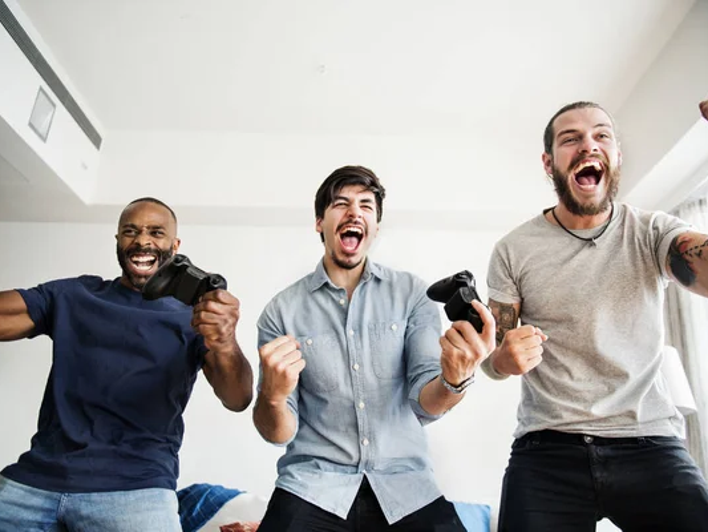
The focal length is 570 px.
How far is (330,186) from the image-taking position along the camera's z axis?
1.85m

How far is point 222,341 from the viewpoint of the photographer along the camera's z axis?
1505mm

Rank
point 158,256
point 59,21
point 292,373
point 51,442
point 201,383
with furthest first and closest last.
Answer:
point 201,383 > point 59,21 > point 158,256 > point 51,442 > point 292,373

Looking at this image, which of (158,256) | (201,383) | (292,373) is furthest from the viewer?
(201,383)

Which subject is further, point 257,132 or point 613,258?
point 257,132

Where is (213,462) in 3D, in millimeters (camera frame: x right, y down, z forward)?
(-900, 1252, 3618)

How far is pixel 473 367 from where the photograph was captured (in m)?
1.31

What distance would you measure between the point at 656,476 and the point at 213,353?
45.5 inches

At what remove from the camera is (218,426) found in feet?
12.2

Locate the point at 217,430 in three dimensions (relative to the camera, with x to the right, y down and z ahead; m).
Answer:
(-0.89, 1.07, 3.70)

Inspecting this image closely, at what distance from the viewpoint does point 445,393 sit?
136 cm

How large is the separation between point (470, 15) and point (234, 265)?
7.28ft

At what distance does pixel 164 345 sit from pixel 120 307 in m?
0.18

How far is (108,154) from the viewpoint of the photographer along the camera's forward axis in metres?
3.91

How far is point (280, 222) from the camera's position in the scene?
13.3 ft

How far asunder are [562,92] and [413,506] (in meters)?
2.96

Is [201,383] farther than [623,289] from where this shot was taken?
Yes

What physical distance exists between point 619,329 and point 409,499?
0.68 m

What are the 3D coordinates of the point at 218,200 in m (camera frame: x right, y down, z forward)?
(-0.91, -0.44, 3.79)

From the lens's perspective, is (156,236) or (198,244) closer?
(156,236)

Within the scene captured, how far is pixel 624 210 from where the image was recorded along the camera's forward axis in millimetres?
1593

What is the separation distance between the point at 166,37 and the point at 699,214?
3.17 m

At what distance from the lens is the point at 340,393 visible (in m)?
1.55
